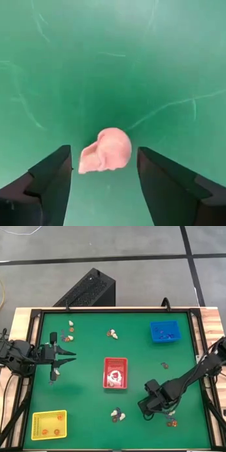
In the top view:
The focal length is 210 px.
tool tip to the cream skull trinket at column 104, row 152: 4 mm.
